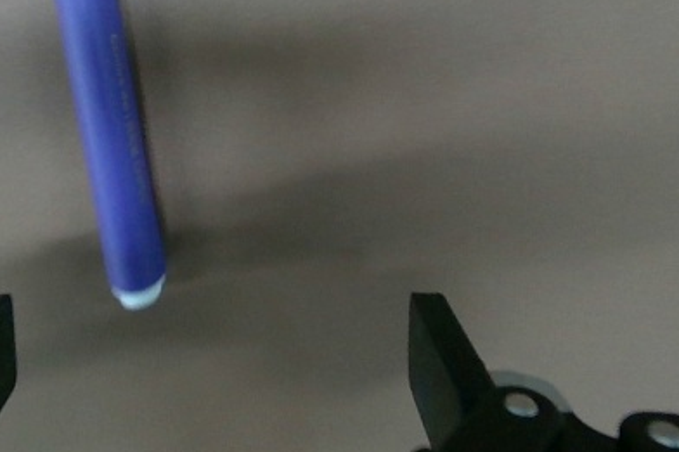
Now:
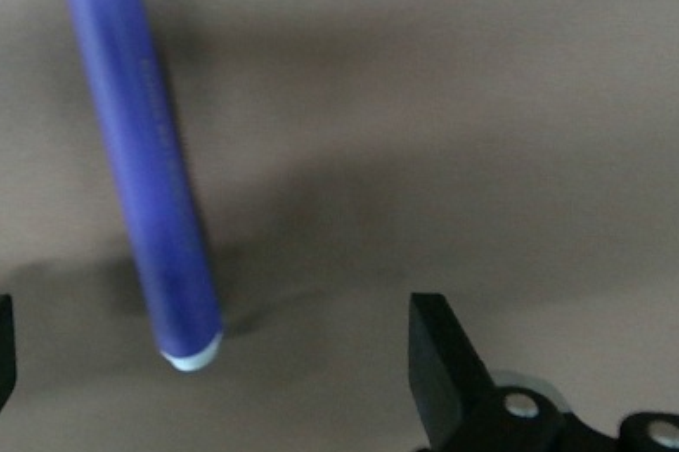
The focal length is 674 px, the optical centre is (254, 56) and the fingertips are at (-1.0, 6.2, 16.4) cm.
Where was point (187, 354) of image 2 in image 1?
[134, 289]
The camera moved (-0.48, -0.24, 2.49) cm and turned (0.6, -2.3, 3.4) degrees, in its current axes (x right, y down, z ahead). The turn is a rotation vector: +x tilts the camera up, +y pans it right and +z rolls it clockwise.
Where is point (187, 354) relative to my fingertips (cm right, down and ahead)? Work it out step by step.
Match in image 1: (134, 289)
Lens distortion: small
With the camera's turn undone = (134, 289) rotated by (-0.6, 2.3, -3.4) degrees = (175, 301)
Disparity in y = 301 - 354 = -53 px
Pixels from centre = 301 - 56 = 245 px
Depth = (focal length × move down - pixels from centre × move ahead) / disparity = (674 × (-0.24) - 245 × 2.49) / (-53) = (-161.76 - 610.05) / (-53) = -771.81 / (-53) = 14.6 cm
Right of the camera = (x - centre x) × depth / focal length = (187 - 254) × 14.6 / 674 = -1.5 cm
Down from the camera = (y - centre y) × depth / focal length = (354 - 56) × 14.6 / 674 = 6.5 cm
From the fingertips = (right, down, depth) - fingertips = (-1.5, 6.5, 14.6) - (-1.0, 6.2, 16.4) = (-0.5, 0.3, -1.8) cm
Between the fingers? yes
